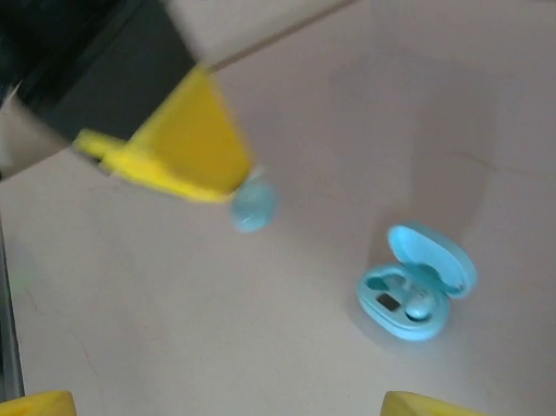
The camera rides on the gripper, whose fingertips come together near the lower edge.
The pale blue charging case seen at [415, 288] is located 21.0 centimeters from the end effector's fingertips.
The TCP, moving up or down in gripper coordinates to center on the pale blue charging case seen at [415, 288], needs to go 6.3 centimeters down.
